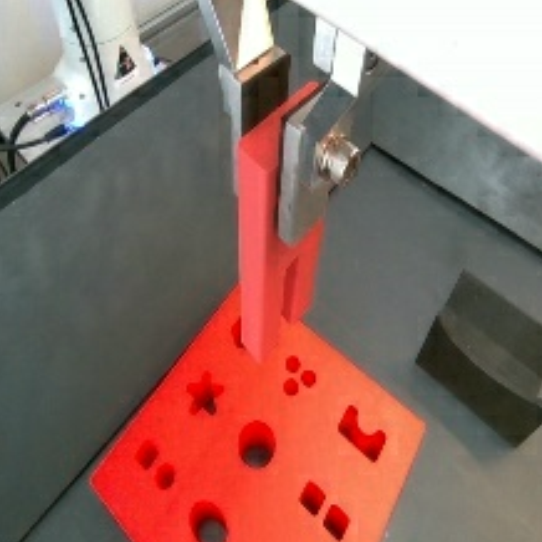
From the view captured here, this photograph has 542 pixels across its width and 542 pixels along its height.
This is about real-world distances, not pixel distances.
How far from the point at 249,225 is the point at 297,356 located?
0.940 ft

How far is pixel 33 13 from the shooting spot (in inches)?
29.98

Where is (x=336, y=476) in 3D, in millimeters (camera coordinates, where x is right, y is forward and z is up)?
(60, 358, -142)

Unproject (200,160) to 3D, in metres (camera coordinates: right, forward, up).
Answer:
(-0.088, 0.480, 0.103)

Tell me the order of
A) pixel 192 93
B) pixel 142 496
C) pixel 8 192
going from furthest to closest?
1. pixel 192 93
2. pixel 8 192
3. pixel 142 496

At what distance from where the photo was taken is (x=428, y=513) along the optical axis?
1.287 ft

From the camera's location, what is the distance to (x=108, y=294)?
41.5 centimetres

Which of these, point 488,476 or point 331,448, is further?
point 488,476

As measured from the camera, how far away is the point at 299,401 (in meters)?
0.393

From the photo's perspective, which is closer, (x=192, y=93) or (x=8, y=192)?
(x=8, y=192)

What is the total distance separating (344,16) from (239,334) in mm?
380

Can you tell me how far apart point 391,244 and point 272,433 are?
29.0 centimetres

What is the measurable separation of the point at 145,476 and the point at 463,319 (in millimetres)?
396

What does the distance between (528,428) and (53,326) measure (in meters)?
0.486

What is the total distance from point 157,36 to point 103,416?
75.8 cm

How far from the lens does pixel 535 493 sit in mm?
404

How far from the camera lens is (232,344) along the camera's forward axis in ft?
1.385

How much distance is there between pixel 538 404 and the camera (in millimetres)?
379

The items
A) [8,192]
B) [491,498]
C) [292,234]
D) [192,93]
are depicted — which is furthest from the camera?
[192,93]

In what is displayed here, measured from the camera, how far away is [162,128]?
0.453 m

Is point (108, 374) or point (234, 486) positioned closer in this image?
point (234, 486)

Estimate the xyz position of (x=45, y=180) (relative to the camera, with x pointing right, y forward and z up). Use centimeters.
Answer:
(-22.7, 38.0, 6.9)

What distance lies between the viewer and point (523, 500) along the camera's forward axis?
0.400m
